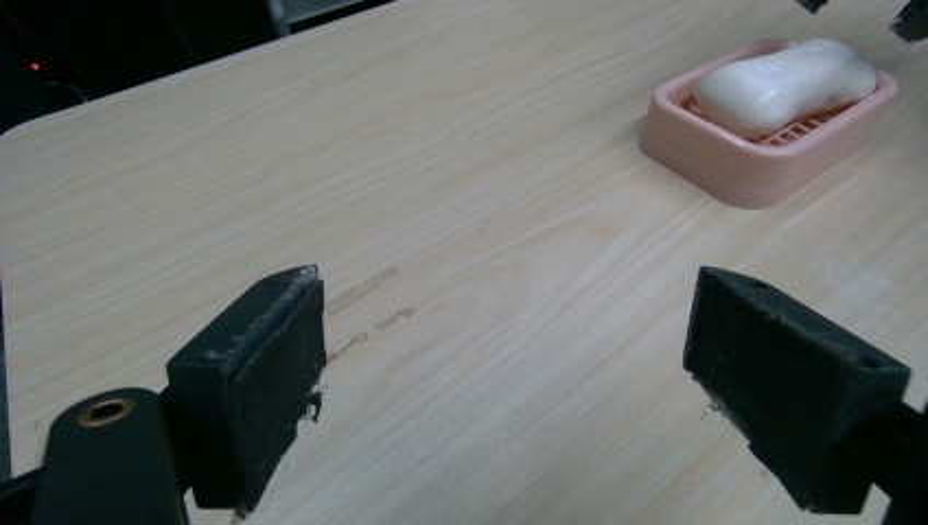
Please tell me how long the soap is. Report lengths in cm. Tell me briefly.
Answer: At full length, the soap measures close to 9.4 centimeters.
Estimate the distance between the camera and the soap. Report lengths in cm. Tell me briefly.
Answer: The soap lies at roughly 24.2 centimeters from the camera.
